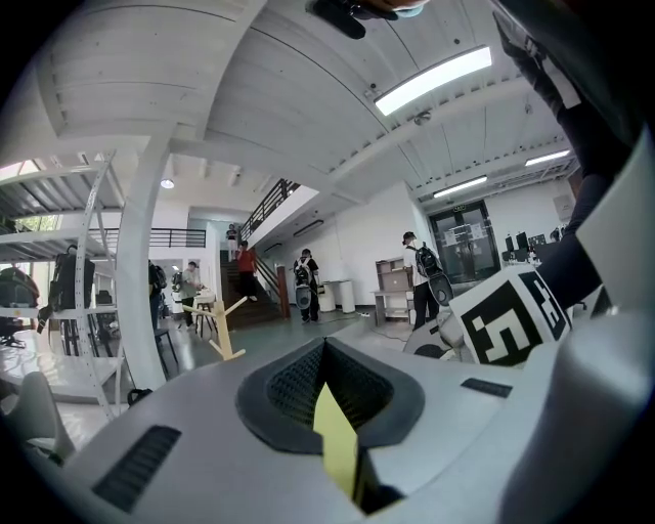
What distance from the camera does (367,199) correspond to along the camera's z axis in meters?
3.316

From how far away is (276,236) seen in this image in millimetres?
5021

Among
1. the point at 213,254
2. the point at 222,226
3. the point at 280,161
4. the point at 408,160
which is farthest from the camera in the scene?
the point at 222,226

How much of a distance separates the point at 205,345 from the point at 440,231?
6703 mm

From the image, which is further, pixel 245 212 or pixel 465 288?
pixel 245 212

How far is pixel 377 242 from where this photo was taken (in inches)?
127.89

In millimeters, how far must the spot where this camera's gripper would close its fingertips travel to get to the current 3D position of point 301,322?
3336

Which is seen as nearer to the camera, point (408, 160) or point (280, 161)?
point (280, 161)

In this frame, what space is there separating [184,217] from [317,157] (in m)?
6.059

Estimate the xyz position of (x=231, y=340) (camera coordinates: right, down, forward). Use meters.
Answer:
(-1.592, 1.340, 2.263)

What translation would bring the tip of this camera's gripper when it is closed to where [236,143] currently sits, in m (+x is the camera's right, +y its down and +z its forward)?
(-1.047, -1.470, 1.312)

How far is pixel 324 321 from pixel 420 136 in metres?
3.627

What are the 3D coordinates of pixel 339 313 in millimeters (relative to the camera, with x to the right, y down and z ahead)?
(347, 1198, 3497)

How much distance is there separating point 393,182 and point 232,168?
6.031m

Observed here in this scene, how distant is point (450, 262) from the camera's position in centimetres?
422.8

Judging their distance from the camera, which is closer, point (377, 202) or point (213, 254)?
point (213, 254)

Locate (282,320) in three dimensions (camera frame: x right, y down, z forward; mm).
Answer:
(-980, 1383, 3464)

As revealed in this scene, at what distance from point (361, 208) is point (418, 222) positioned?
4.241 feet

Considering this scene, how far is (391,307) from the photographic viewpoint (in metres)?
3.070

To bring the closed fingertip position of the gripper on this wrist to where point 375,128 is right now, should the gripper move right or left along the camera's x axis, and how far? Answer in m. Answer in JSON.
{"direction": "right", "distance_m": 0.642}

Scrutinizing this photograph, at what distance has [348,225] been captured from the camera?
146.29 inches

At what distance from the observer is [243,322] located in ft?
10.361

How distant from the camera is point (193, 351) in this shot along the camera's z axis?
1705mm

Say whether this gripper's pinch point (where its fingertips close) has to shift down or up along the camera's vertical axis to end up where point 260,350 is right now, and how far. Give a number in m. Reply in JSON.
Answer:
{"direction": "down", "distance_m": 1.195}

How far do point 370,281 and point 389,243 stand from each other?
3.164 feet

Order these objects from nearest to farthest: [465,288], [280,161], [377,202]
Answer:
1. [280,161]
2. [377,202]
3. [465,288]

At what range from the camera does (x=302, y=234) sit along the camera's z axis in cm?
466.2
